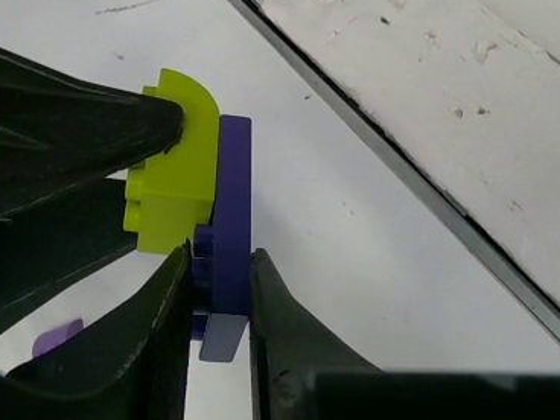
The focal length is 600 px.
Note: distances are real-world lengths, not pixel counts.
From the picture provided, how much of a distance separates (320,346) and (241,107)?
0.328 m

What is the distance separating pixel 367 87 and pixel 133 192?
0.767ft

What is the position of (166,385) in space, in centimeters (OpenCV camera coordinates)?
(-1.7, 2.6, 8.9)

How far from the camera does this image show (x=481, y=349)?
0.307m

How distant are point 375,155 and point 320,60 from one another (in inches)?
2.96

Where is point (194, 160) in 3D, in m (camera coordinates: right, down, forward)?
(-0.024, -0.014, 0.162)

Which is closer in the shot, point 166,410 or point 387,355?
point 166,410

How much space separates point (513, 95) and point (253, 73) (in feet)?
0.548

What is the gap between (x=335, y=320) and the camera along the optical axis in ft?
1.117

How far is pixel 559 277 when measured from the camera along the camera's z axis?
29.7cm

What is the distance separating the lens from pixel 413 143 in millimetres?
342

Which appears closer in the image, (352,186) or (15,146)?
(15,146)

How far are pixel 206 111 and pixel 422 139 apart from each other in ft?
0.649

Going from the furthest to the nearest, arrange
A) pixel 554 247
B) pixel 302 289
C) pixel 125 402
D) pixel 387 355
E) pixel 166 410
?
pixel 302 289 > pixel 387 355 > pixel 554 247 > pixel 166 410 > pixel 125 402

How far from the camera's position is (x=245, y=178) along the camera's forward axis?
15.9 centimetres

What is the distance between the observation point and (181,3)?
44.7 centimetres

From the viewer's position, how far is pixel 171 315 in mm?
101

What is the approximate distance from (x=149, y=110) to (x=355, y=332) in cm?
21.1

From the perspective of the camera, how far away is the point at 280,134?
1.259 ft

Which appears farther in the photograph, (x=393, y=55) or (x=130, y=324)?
(x=393, y=55)

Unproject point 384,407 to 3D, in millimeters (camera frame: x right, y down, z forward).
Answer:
(6, 11, 33)

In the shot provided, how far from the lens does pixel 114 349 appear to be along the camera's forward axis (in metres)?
0.084

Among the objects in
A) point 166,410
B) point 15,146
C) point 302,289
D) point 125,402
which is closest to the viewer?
point 125,402
